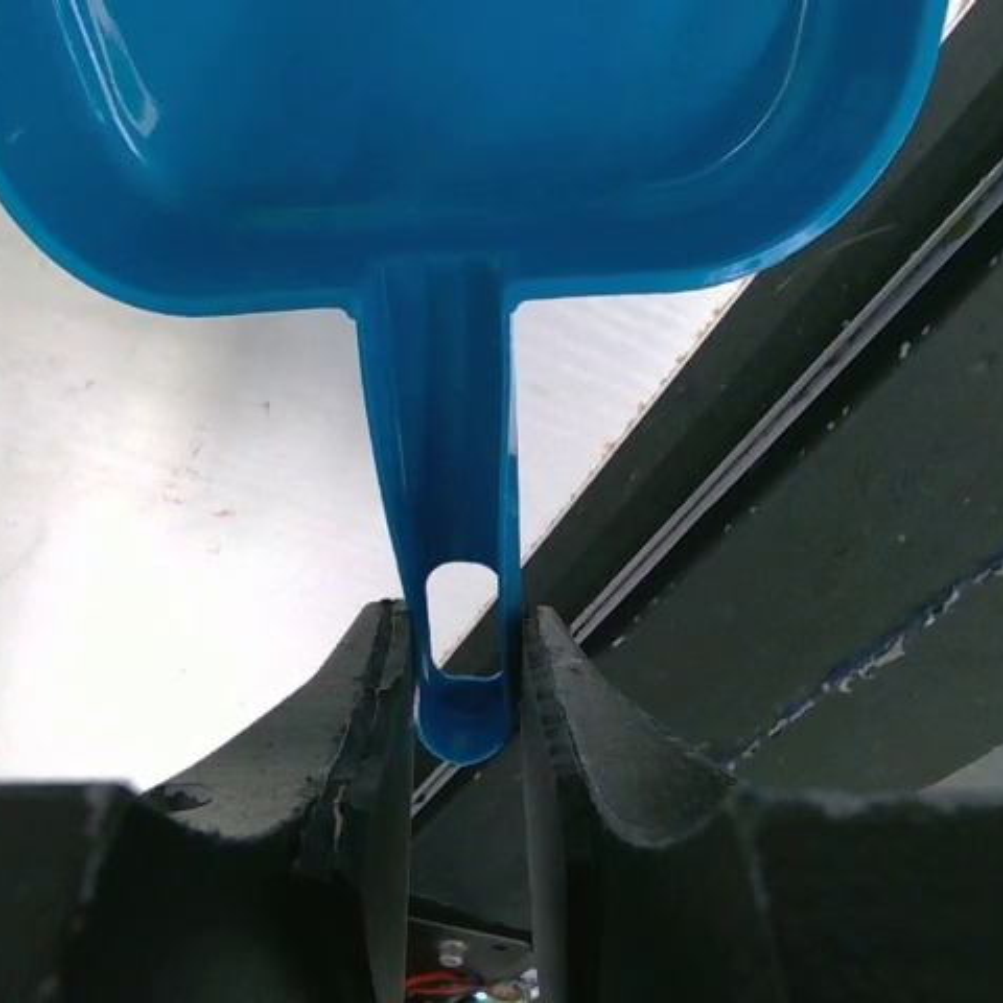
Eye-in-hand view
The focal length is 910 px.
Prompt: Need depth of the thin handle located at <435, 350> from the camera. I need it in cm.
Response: 12.4cm

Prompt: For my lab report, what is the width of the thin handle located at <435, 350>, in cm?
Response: 1.9cm

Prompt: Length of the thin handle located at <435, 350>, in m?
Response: 0.074m

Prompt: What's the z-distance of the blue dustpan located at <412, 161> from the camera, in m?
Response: 0.137m

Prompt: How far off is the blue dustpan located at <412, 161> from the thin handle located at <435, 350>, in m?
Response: 0.034m

